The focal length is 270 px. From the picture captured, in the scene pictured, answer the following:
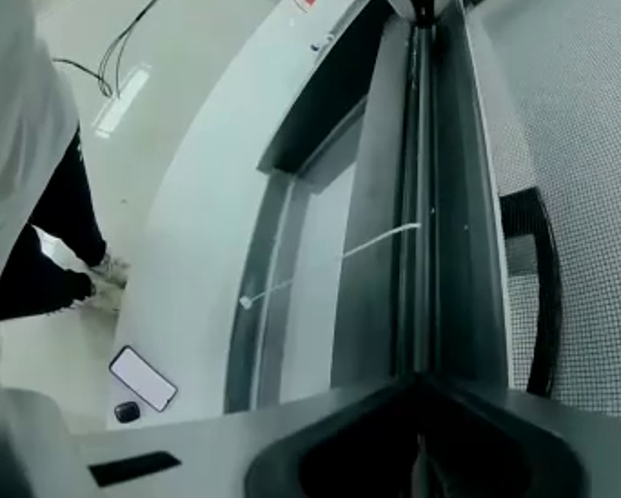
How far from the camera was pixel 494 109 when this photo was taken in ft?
0.656

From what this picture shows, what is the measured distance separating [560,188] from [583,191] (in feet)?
0.059

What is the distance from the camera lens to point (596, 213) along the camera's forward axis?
104 mm

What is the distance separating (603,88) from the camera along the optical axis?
10.3 cm

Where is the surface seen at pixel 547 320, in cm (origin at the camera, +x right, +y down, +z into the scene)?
(10.7, 3.7, 9.4)

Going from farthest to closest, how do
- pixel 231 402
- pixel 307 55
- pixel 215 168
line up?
pixel 307 55, pixel 215 168, pixel 231 402

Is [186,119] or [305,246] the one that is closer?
[305,246]

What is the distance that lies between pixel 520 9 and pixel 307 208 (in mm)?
675

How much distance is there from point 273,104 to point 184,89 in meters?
0.301

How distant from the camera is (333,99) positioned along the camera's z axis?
58.9cm

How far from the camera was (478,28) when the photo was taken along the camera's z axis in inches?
9.91

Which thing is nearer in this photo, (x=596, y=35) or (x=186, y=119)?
(x=596, y=35)

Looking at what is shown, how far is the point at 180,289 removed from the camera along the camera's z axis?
2.500 ft

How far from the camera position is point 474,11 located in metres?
0.269

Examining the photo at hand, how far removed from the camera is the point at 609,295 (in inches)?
3.49

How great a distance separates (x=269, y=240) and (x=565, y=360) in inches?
30.94

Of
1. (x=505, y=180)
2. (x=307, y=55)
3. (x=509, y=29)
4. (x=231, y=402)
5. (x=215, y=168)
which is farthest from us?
(x=307, y=55)

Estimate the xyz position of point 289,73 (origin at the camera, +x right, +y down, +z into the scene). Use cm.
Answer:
(-12.0, -65.9, 99.1)

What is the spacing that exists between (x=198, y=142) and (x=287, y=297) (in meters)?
0.535

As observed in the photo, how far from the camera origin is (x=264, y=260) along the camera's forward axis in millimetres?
825

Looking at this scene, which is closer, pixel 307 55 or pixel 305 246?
pixel 305 246

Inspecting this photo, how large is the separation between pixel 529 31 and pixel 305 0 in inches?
43.57

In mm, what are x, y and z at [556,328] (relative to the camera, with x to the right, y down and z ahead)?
(108, 39, 89)
